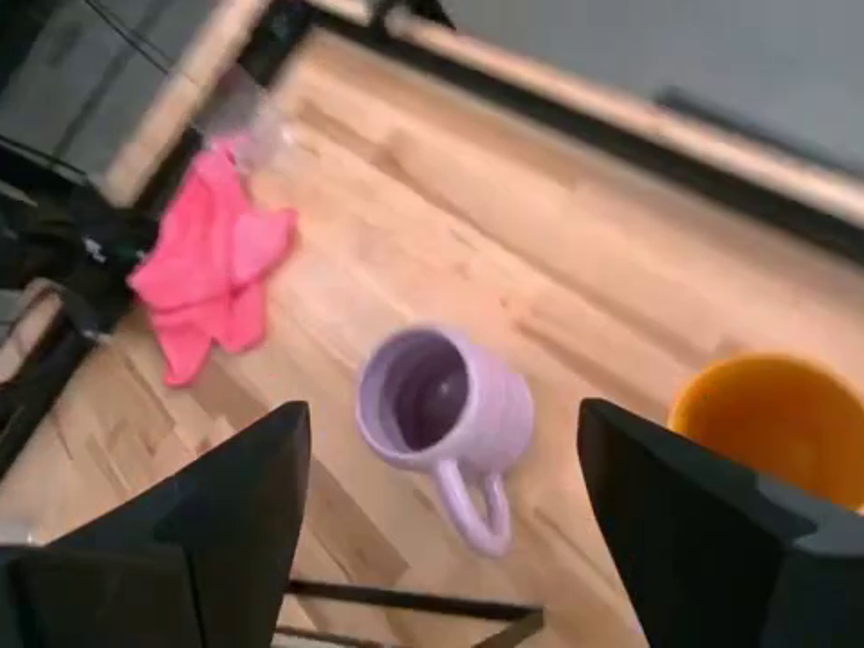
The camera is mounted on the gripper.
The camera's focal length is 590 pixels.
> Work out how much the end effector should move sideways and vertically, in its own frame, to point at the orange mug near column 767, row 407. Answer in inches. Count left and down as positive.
-7.0, 3.4
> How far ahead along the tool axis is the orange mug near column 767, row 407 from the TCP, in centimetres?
16.8
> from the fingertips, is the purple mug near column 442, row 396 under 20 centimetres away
no
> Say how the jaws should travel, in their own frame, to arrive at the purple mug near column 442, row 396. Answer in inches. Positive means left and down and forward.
-0.8, 5.1, 10.3
